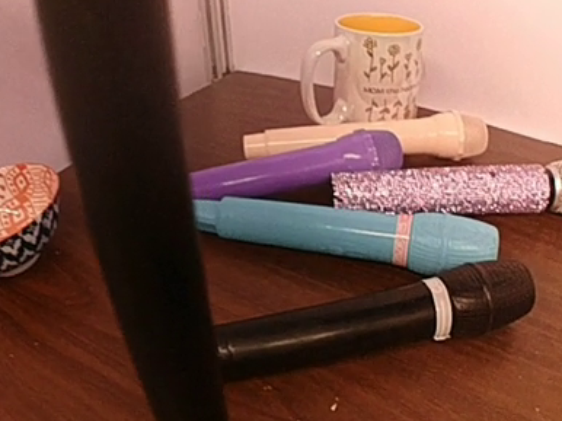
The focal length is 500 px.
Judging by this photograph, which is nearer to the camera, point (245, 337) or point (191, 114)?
point (245, 337)

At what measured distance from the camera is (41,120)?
50.3 cm

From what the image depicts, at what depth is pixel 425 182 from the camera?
14.69 inches

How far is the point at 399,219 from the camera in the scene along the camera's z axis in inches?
12.87

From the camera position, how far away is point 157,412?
69 millimetres

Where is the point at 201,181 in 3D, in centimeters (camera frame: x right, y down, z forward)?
(-6.3, -2.4, 39.3)

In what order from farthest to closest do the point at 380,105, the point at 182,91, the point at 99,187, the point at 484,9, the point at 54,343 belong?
1. the point at 182,91
2. the point at 484,9
3. the point at 380,105
4. the point at 54,343
5. the point at 99,187

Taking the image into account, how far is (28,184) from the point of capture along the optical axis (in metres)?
0.385

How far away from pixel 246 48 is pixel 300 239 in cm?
46.1

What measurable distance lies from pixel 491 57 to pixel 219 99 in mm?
335

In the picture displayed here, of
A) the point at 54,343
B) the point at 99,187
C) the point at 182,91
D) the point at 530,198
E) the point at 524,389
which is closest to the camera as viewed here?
the point at 99,187

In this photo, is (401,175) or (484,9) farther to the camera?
(484,9)

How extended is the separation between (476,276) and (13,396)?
29.2cm

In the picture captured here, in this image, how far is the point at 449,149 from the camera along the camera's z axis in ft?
1.466

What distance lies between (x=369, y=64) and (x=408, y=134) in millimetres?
74

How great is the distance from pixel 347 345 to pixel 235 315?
3.30 inches

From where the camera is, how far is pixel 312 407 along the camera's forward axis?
0.835 feet

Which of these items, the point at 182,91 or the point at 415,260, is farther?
the point at 182,91

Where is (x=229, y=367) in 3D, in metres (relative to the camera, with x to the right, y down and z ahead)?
(-0.028, 0.085, 0.257)

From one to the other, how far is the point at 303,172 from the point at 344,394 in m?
0.193

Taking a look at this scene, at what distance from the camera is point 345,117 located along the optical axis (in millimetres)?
482

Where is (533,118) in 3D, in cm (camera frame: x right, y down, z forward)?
(30.2, -11.5, 53.5)

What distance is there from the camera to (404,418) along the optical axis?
24.5cm
